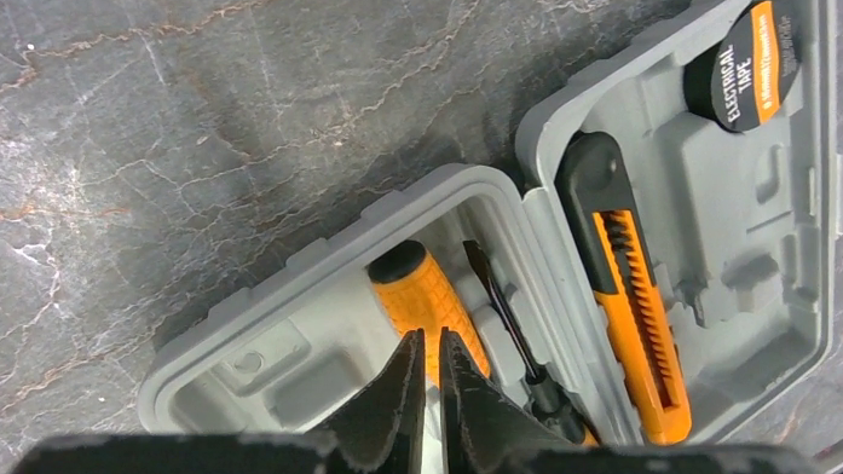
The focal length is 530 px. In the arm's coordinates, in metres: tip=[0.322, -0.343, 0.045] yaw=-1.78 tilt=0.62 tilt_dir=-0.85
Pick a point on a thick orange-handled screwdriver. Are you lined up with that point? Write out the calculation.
Thick orange-handled screwdriver: at (414, 289)
Spot straight below the gripper: (392, 297)
Error right in the image: about -0.003 m
Error up in the image: about 0.016 m
Image right, in the arm's axes = (cos(yaw), sin(yaw)) = (cos(-1.78), sin(-1.78)) = (-0.208, -0.978)
Image up, in the arm's axes = (-sin(yaw), cos(yaw)) = (0.978, -0.208)
Move = error right * image right + error up * image up = -0.003 * (-0.208, -0.978) + 0.016 * (0.978, -0.208) = (0.016, 0.000) m
Target = tip + move = (0.322, -0.343) + (0.016, 0.000) = (0.338, -0.343) m
Length of the move = sqrt(0.016^2 + 0.000^2) = 0.016 m
Lined up (within 0.02 m)? 0.016 < 0.02, so yes
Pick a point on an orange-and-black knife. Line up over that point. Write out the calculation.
Orange-and-black knife: at (592, 183)
Spot straight below the gripper: (392, 297)
Error right in the image: about 0.059 m
Error up in the image: about 0.039 m
Image right, in the arm's axes = (cos(yaw), sin(yaw)) = (cos(-1.78), sin(-1.78)) = (-0.208, -0.978)
Image up, in the arm's axes = (-sin(yaw), cos(yaw)) = (0.978, -0.208)
Move = error right * image right + error up * image up = 0.059 * (-0.208, -0.978) + 0.039 * (0.978, -0.208) = (0.026, -0.066) m
Target = tip + move = (0.322, -0.343) + (0.026, -0.066) = (0.348, -0.409) m
Length of the move = sqrt(0.026^2 + (-0.066)^2) = 0.071 m
Lined up before the move (within 0.02 m)? 0.071 >= 0.02, so no
